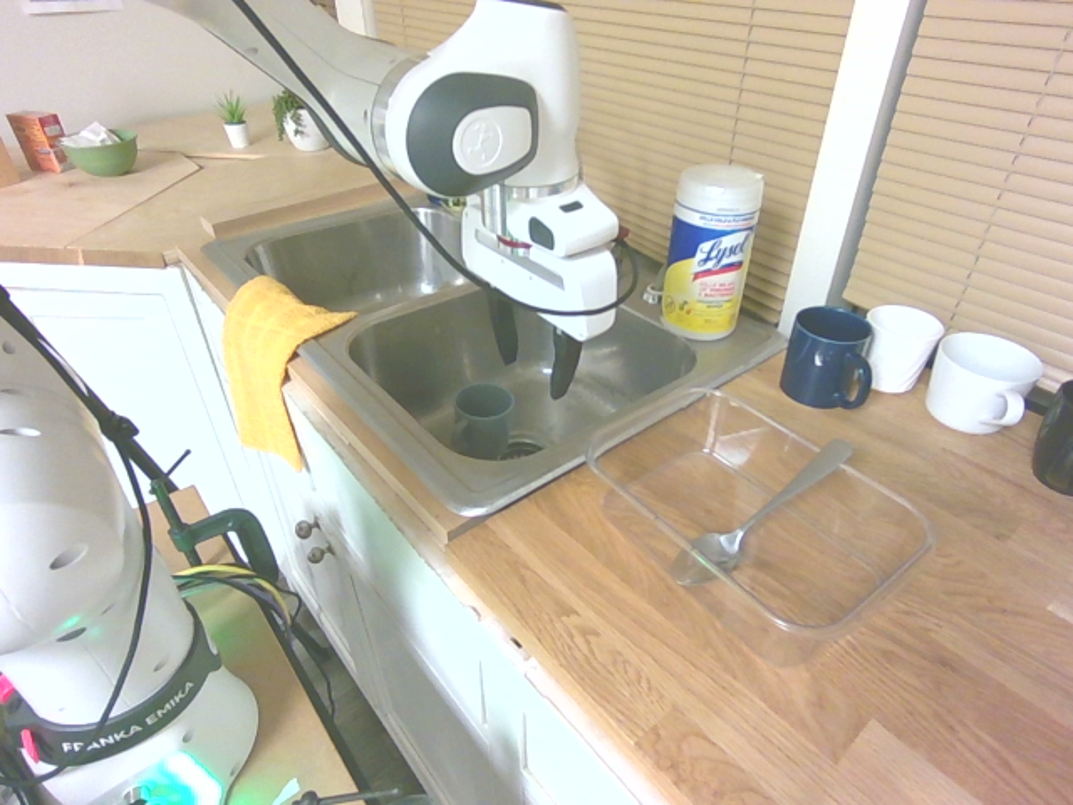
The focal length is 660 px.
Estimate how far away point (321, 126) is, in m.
0.53
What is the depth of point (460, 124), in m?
0.45
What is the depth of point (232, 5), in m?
0.42
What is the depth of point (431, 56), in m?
0.46
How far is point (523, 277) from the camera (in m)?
0.61
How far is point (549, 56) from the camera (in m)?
0.48
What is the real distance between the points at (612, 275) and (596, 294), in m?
0.02
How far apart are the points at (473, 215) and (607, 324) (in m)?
0.18
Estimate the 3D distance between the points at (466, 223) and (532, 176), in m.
0.14
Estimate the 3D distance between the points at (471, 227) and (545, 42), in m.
0.21
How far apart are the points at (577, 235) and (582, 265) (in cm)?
2.6
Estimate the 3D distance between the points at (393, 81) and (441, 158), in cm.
6.6
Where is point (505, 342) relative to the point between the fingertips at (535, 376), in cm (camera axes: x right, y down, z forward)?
-3.2, -3.6, 0.6
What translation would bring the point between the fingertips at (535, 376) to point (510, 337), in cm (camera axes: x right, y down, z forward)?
-2.7, -4.2, 0.7
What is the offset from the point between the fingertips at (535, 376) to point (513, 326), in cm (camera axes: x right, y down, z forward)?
-2.3, -5.4, 0.2
